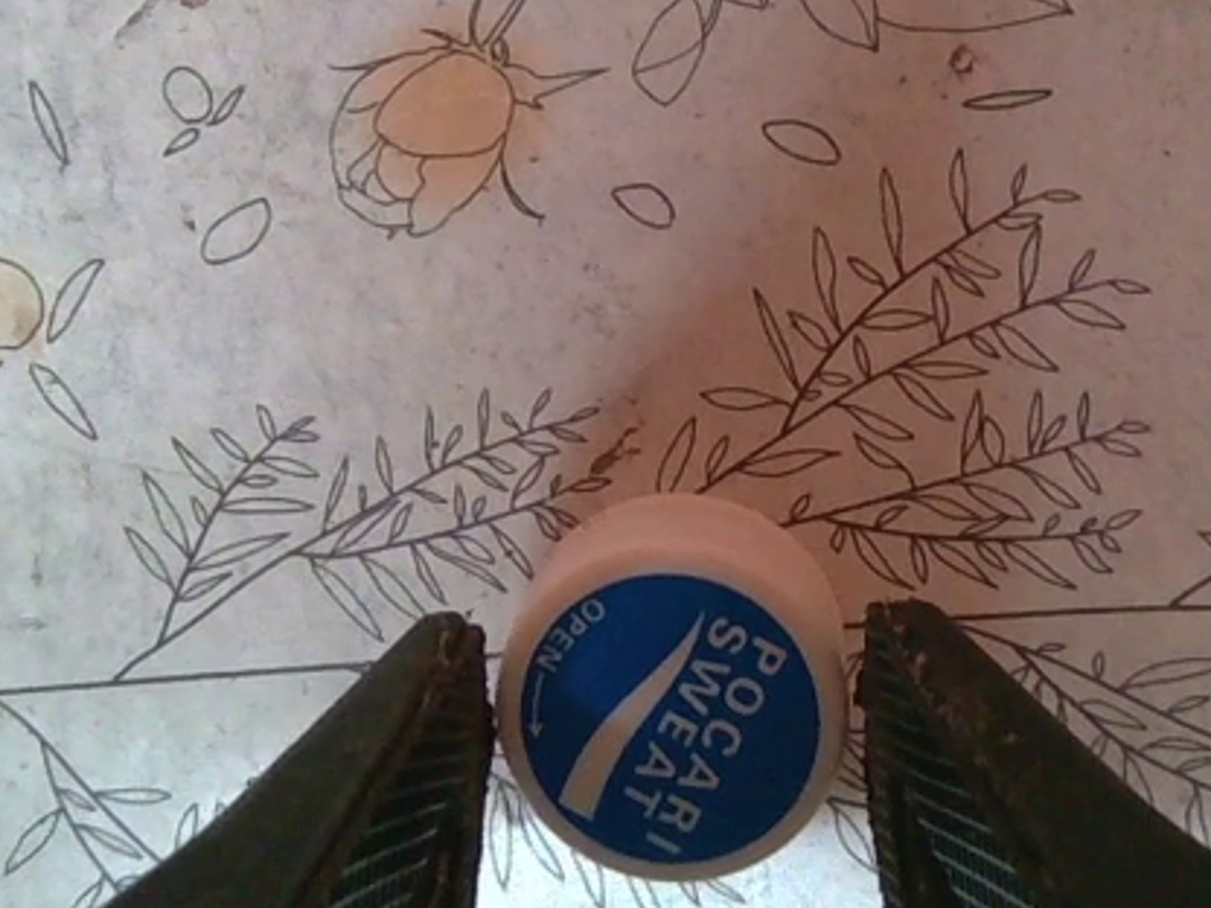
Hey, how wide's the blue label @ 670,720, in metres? about 0.025 metres
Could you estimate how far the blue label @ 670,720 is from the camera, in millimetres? about 93 millimetres
